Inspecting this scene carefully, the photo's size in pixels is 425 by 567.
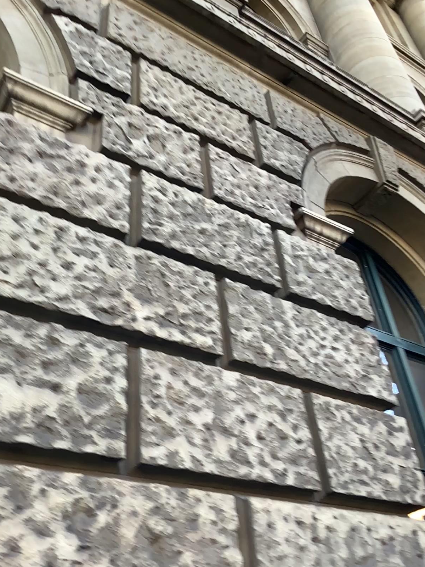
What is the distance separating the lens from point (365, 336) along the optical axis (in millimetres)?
3196

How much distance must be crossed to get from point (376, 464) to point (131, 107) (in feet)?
7.23

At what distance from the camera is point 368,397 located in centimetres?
286

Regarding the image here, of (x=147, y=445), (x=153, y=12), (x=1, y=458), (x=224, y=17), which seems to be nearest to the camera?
(x=1, y=458)

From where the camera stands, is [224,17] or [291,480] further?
[224,17]

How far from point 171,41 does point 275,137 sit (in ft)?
3.18

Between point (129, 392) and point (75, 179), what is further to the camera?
point (75, 179)

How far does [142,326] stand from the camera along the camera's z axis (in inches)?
88.9

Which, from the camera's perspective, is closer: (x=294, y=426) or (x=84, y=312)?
(x=84, y=312)

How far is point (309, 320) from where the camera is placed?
9.65ft

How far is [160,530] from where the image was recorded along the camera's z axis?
1833mm

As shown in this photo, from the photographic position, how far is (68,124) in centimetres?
275

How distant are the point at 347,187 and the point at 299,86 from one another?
3.09 feet

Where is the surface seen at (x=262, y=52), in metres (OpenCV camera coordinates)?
(0.40, -1.87, 4.50)

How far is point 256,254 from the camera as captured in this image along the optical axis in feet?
9.76

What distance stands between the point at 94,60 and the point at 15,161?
1109 mm

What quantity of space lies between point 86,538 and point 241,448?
73 cm

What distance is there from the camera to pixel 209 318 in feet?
8.21

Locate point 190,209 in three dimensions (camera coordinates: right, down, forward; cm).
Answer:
(-11, -38, 287)

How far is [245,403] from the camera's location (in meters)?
2.37

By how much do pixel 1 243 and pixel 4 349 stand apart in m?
0.44

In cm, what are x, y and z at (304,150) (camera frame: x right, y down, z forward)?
(67, -97, 409)

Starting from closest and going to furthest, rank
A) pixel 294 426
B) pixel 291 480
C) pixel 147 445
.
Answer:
1. pixel 147 445
2. pixel 291 480
3. pixel 294 426
